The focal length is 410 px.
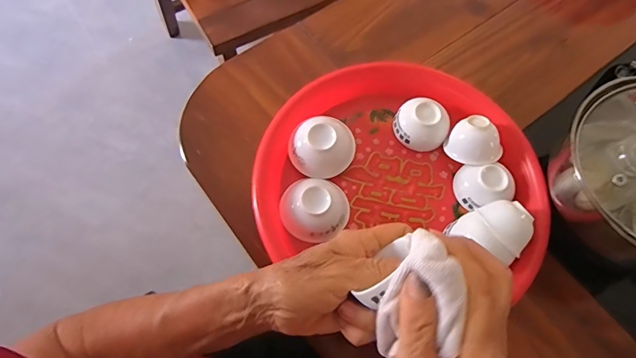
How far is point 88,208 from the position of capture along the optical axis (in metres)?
1.099

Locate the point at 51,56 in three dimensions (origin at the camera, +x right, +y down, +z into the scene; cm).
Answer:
(-85.4, -39.2, 131.1)

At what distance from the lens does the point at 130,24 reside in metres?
1.364

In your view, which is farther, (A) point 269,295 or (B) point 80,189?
(B) point 80,189

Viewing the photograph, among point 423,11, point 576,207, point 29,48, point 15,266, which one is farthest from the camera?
point 29,48

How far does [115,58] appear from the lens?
132.0cm

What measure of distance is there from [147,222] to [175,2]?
2.116 ft

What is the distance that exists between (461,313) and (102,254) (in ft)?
3.451

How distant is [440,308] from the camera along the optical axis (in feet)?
0.716

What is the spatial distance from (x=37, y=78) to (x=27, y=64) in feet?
0.222

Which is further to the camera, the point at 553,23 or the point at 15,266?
the point at 15,266

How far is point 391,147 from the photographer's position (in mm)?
405

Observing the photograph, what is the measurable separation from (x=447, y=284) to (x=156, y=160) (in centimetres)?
107.7

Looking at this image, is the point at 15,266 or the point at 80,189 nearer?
the point at 15,266

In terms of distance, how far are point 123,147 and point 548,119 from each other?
1.105m

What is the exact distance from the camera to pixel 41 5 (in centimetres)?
138.8

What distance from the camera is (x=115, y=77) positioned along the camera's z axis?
4.252 ft

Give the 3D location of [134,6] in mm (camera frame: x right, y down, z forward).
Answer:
(-616, -580, 1378)

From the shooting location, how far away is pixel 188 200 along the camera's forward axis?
3.604ft

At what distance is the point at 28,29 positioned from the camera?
1.342 m

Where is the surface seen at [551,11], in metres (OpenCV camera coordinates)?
(0.279, -0.200, 0.489)

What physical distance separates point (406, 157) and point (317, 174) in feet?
0.303

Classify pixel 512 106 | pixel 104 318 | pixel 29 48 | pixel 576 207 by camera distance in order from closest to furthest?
pixel 104 318 < pixel 576 207 < pixel 512 106 < pixel 29 48
